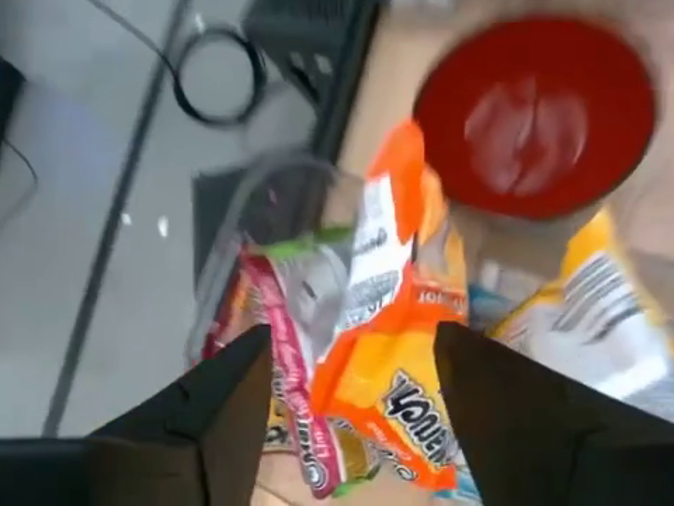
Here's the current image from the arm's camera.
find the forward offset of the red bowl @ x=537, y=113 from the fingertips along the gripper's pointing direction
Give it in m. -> Approx. 0.168 m
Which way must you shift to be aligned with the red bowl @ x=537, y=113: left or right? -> Right
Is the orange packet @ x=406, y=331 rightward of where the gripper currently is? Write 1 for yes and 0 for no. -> 1
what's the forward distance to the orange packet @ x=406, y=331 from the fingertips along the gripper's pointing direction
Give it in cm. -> Approx. 3.7 cm
